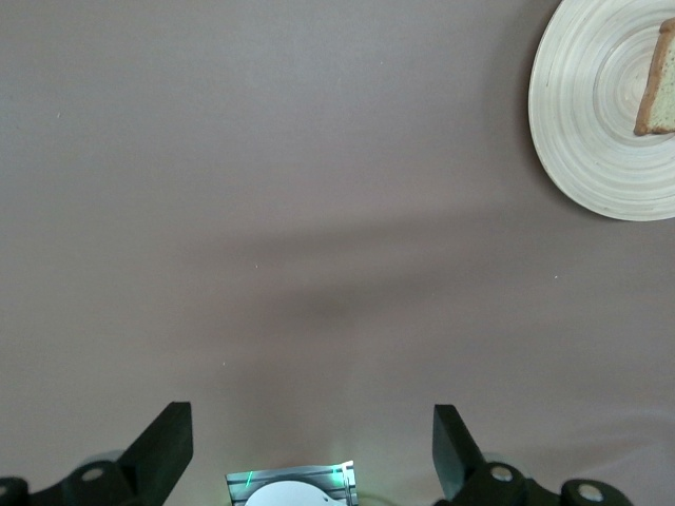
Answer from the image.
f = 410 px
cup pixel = not in view
the surface at (277, 137) depth estimate = 47.0 cm
plate in view = yes
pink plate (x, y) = pink plate not visible
